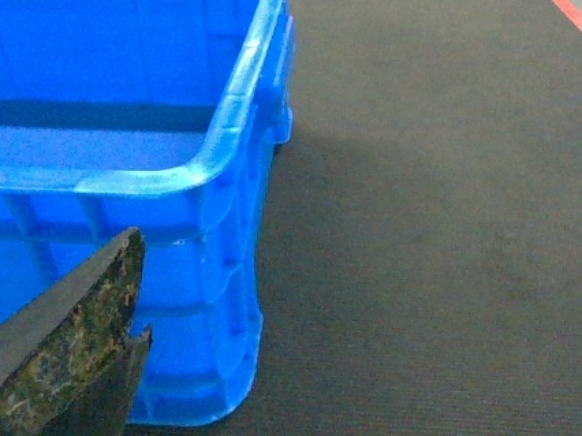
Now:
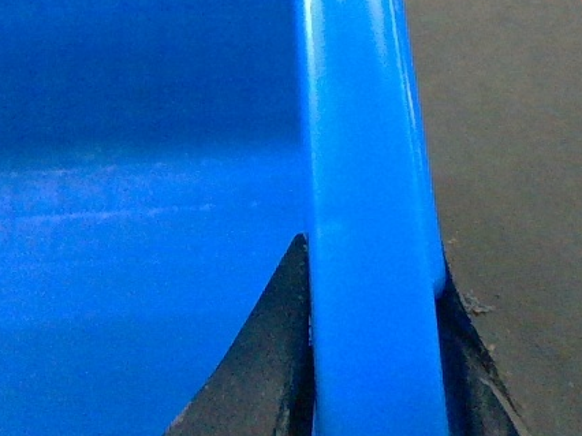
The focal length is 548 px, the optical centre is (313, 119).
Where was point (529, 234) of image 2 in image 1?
[429, 153]
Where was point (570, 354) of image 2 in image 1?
[439, 212]
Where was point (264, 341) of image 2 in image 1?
on the gripper
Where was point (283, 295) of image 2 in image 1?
on the gripper
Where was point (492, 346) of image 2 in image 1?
on the gripper
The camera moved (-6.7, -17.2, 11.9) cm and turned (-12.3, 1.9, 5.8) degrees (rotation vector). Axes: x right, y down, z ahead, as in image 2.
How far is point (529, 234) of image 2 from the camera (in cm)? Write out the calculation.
Same point in image 1: (429, 153)
Lens distortion: small
With the camera's turn undone = (429, 153) rotated by (12.3, -1.9, -5.8) degrees = (408, 24)
Disparity in y = 24 - 234 = -210 px
Pixels from centre = 24 - 119 = -95 px
Depth = (focal length * move down - pixels from centre * move ahead) / disparity = (548 * (-17.2) - (-95) * 11.9) / (-210) = (-9425.6 - (-1130.5)) / (-210) = -8295.1 / (-210) = 39.5 cm
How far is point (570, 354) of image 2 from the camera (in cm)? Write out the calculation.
Same point in image 1: (439, 212)
Lens distortion: small
With the camera's turn undone = (439, 212) rotated by (12.3, -1.9, -5.8) degrees = (421, 81)
Disparity in y = 81 - 354 = -273 px
Pixels from centre = 81 - 119 = -38 px
Depth = (focal length * move down - pixels from centre * move ahead) / disparity = (548 * (-17.2) - (-38) * 11.9) / (-273) = (-9425.6 - (-452.2)) / (-273) = -8973.4 / (-273) = 32.9 cm
